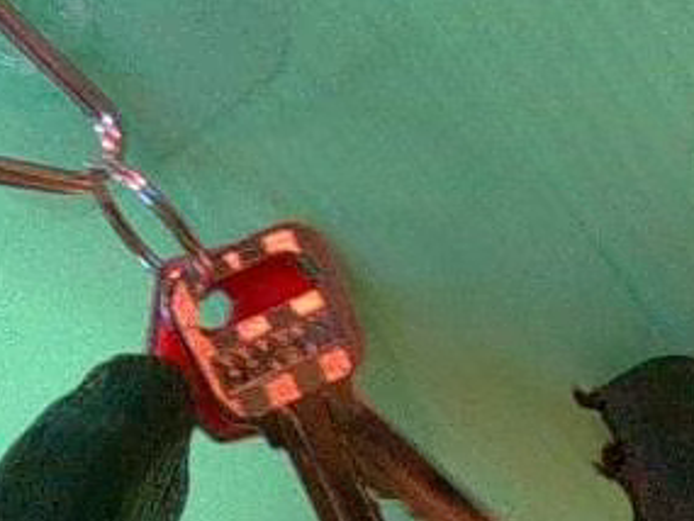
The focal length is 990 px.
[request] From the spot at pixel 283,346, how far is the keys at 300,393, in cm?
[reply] ~0.5 centimetres
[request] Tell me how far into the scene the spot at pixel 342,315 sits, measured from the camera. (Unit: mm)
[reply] ~107 millimetres
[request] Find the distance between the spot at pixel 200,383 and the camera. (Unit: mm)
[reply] ~107 millimetres
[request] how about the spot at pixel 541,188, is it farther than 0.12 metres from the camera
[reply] no
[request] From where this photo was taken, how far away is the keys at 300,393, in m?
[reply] ~0.106 metres
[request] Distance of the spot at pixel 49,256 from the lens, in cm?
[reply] ~12.4 centimetres
